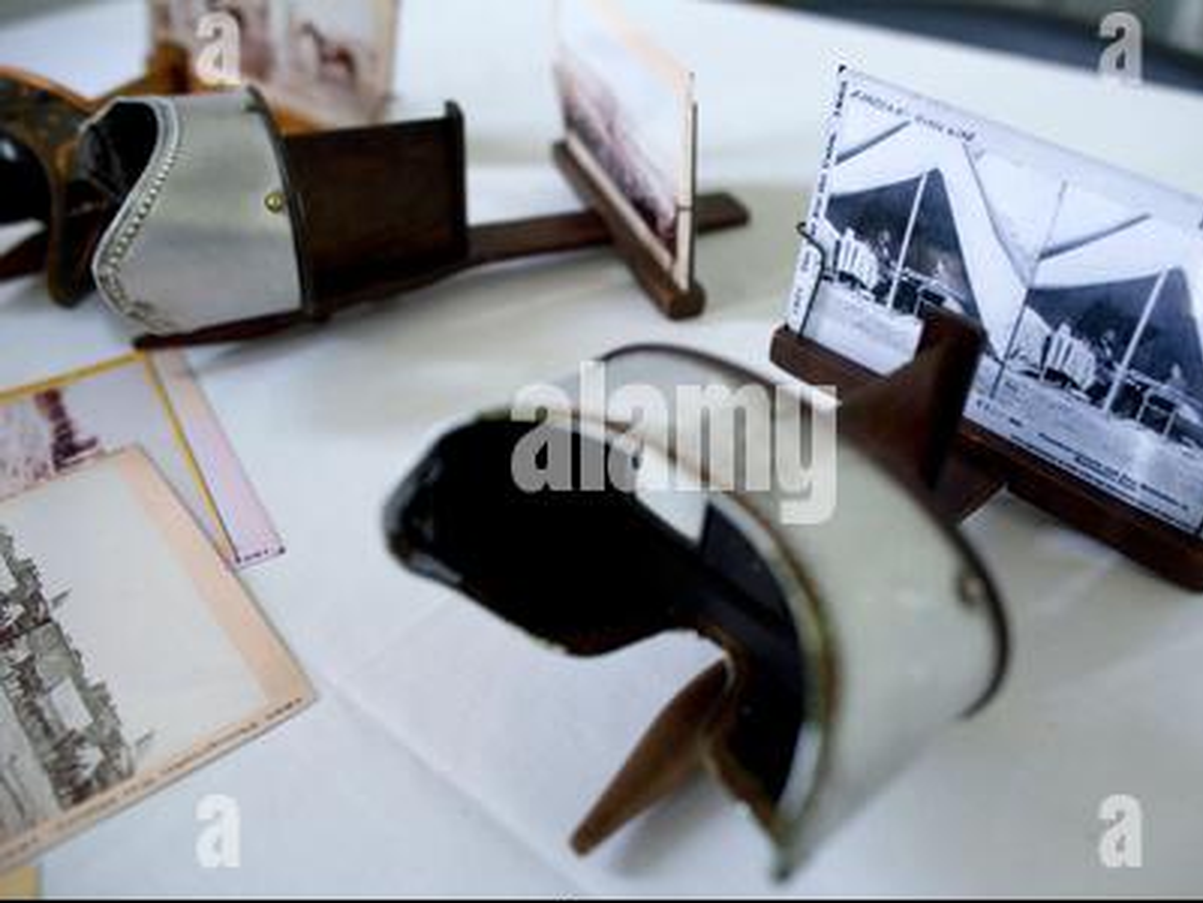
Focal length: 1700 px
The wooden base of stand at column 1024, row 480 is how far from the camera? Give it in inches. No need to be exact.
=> Roughly 20 inches.
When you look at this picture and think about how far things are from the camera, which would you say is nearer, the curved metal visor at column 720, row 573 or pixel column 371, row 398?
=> It looks like the curved metal visor at column 720, row 573 is nearer.
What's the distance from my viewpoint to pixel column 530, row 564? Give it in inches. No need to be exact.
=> Somewhere near 18 inches.
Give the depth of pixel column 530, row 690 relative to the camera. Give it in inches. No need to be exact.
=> Roughly 18 inches.
